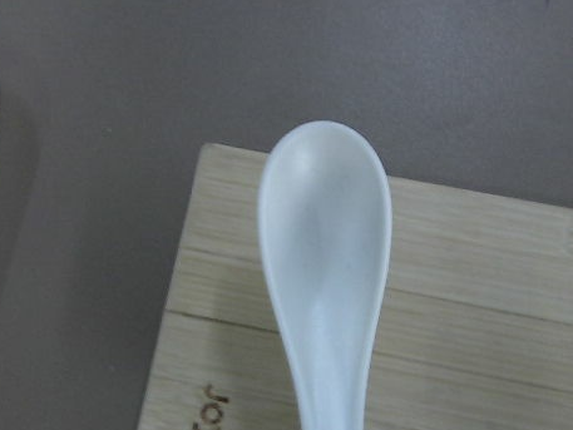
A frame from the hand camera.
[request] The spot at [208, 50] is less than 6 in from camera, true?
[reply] No
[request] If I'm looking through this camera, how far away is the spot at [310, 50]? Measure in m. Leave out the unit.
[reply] 0.240
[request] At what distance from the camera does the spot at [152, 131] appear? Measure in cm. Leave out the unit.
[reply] 23.3
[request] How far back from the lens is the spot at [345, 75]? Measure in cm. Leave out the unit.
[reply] 23.8
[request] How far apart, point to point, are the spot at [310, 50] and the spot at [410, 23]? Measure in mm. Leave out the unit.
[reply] 44
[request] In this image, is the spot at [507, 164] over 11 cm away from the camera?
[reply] Yes
